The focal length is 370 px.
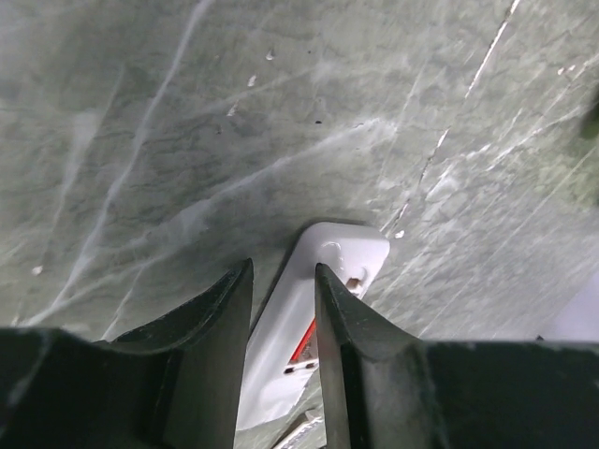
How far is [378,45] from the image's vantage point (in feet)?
0.409

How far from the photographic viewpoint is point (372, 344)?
7.1cm

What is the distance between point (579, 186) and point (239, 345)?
33.4 cm

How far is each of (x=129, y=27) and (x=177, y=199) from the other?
0.051 m

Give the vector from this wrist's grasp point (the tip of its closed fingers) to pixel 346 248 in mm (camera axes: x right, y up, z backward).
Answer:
(27, 9, -7)

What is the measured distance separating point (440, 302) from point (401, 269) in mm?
94

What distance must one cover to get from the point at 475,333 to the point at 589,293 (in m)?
0.378

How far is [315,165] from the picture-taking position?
0.142 metres

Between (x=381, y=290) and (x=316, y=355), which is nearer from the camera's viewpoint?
(x=316, y=355)

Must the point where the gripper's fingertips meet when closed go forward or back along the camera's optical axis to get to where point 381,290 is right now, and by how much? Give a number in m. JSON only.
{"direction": "forward", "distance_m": 0.081}

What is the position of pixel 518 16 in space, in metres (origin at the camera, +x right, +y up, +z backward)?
(0.092, 0.088, -0.152)

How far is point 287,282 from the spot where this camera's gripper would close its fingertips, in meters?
0.012

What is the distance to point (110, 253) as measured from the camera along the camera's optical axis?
0.117 metres

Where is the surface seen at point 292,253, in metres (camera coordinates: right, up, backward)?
(-0.003, -0.012, -0.161)

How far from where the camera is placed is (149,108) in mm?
98

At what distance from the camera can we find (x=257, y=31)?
4.00 inches

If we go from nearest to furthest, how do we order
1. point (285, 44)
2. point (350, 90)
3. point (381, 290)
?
point (285, 44), point (350, 90), point (381, 290)

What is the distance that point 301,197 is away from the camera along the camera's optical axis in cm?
14.8

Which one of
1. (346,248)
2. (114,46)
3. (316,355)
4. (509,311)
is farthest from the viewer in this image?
(509,311)

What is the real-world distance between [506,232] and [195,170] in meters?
0.261

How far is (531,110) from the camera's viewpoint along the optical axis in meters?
0.200

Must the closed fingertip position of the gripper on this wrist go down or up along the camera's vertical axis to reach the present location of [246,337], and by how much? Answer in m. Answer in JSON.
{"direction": "down", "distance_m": 0.025}

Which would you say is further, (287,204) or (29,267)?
(287,204)

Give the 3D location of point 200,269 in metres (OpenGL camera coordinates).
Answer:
(-0.038, -0.017, -0.142)

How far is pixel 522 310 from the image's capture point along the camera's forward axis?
1.547ft

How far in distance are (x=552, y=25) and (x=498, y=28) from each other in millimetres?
40
